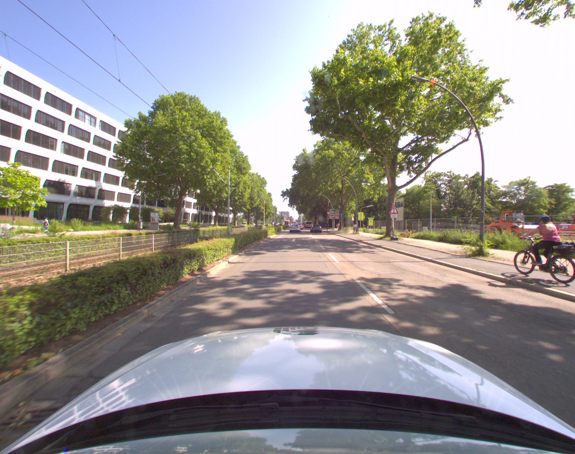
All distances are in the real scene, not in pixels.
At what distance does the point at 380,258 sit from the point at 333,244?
6897mm

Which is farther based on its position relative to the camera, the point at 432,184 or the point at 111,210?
the point at 432,184

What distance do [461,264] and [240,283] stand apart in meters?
8.17

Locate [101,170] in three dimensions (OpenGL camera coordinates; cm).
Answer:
(-3817, 1144, -5684)

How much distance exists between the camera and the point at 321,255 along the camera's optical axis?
12343 mm

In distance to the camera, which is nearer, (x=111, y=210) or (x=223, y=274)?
(x=223, y=274)

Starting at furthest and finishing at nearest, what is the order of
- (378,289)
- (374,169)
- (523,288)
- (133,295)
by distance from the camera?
(374,169) → (523,288) → (378,289) → (133,295)

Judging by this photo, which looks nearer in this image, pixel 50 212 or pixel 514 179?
pixel 50 212

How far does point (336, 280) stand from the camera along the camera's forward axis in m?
7.12

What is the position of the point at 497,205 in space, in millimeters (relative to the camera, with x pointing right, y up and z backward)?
(39691, 3936, -51067)

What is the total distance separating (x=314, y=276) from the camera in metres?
7.62

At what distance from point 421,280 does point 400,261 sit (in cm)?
399

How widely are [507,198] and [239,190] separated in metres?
59.0

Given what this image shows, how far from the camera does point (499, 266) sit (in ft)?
30.6

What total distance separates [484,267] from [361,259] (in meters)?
4.19

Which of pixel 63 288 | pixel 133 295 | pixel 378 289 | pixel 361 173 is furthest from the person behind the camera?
pixel 361 173

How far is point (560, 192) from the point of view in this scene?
2080 inches

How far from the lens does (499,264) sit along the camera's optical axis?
9880 millimetres

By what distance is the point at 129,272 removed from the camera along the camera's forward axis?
189 inches

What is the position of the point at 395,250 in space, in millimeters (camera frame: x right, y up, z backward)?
(6414, -1358, -16085)

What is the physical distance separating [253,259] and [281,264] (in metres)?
1.91

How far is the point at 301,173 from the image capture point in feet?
160

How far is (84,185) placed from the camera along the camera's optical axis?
52679mm
